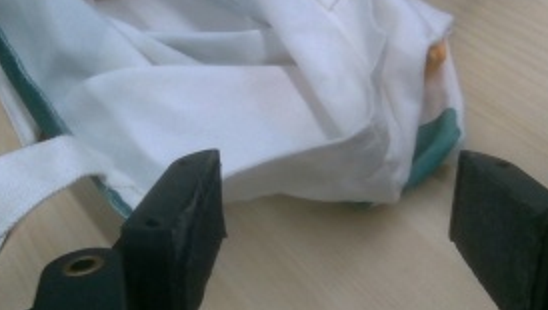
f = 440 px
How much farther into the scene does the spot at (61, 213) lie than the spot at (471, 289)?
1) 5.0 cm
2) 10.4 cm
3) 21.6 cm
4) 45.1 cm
1
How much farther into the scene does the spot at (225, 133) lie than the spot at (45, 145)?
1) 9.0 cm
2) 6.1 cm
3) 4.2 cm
3
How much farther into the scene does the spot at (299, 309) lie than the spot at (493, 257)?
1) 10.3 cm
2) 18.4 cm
1
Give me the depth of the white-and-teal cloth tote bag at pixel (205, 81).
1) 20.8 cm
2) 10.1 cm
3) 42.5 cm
1
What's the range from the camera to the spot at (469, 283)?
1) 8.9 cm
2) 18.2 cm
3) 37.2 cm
2
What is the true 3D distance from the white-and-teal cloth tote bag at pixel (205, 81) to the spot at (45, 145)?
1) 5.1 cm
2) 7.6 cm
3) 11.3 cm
2
